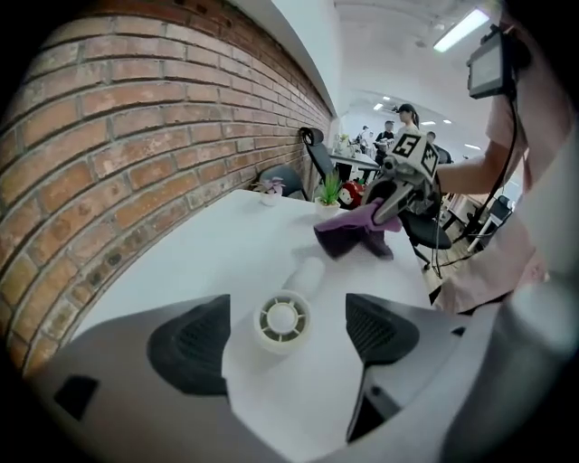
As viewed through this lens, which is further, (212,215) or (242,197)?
(242,197)

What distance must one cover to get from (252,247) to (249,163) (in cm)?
42.6

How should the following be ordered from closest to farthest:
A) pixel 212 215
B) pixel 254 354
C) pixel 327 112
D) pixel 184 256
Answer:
1. pixel 254 354
2. pixel 184 256
3. pixel 212 215
4. pixel 327 112

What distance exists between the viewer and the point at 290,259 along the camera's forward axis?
0.247m

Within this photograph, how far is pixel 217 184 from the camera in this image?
40.8 cm

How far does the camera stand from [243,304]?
0.179 metres

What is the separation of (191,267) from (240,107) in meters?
0.537

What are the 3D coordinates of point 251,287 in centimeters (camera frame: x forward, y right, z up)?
(20.2, -6.3, -9.2)

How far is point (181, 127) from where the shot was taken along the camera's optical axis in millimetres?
230

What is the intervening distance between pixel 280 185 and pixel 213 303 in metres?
0.343

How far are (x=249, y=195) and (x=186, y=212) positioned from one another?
20.7cm

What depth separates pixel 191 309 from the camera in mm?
53

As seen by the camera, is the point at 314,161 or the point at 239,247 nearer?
the point at 239,247

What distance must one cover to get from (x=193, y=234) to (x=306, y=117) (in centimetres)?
130.1

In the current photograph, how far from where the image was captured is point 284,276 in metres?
0.220

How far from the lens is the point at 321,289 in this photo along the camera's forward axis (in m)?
0.201

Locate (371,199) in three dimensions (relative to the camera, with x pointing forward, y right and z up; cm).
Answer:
(26.6, 17.6, 6.6)

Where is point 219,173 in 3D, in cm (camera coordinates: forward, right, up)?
(40.2, -23.7, 18.9)

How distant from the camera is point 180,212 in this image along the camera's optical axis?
1.007 feet

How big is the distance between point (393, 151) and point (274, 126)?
0.640 m

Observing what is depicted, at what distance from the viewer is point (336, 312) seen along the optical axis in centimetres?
17.1

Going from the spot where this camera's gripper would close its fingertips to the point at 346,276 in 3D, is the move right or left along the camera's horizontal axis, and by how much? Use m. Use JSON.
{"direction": "right", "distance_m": 0.090}

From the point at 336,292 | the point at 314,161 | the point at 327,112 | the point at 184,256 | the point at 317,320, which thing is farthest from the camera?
the point at 327,112

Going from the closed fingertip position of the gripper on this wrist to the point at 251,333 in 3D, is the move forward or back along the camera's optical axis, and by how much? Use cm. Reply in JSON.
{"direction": "forward", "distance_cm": 3.8}

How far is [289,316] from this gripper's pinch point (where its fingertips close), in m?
0.048

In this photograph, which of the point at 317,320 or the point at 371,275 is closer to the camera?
the point at 317,320

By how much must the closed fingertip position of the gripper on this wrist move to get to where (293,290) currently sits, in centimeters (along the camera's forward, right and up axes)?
(5.7, -0.4, -2.6)
